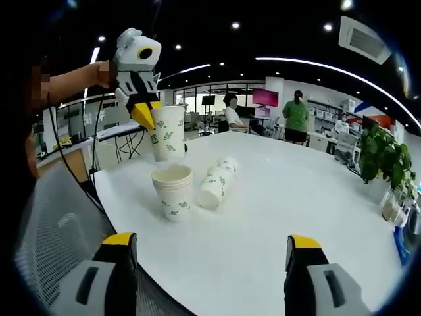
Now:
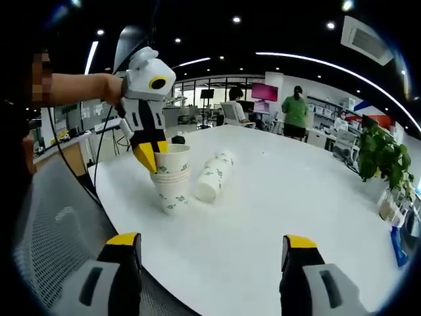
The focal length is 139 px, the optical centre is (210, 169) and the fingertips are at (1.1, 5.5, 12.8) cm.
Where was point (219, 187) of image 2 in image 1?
[222, 194]
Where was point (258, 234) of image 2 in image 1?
[261, 237]
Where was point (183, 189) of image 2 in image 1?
[185, 196]
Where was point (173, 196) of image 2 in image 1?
[176, 203]
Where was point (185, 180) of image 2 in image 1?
[188, 187]
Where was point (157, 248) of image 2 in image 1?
[158, 254]
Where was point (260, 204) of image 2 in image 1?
[262, 209]
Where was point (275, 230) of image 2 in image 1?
[278, 233]
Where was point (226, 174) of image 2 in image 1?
[228, 181]
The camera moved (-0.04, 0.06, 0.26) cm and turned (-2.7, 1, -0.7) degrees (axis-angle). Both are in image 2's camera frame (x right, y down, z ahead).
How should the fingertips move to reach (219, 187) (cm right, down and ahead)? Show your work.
Same point in image 1: (222, 194)
Lens distortion: small
With the camera's turn undone = (222, 194) rotated by (2.7, -1, 0.7) degrees = (219, 187)
Parallax in x = 219 − 219 = 0 px, too small to triangulate
Estimated depth ≈ 28.0 cm
Right of the camera = (x − centre x) × depth ÷ focal length = (219 − 210) × 28.0 ÷ 139 = 1.8 cm
Down from the camera = (y − centre y) × depth ÷ focal length = (187 − 169) × 28.0 ÷ 139 = 3.6 cm
Offset = (right, down, depth) − fingertips = (1.8, 3.6, 28.0) − (1.1, 5.5, 12.8) = (0.7, -1.9, 15.2) cm
Is that point where the fingertips would close? no
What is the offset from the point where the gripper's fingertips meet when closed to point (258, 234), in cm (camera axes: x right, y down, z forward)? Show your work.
Same point in image 1: (261, 237)
Lens distortion: too large to triangulate
Estimated depth ≈ 22.4 cm
Right of the camera ≈ 8.6 cm
Down from the camera ≈ 11.8 cm
Offset = (right, down, depth) − fingertips = (8.6, 11.8, 22.4) − (1.1, 5.5, 12.8) = (7.5, 6.3, 9.6) cm
Is that point where the fingertips would close? no
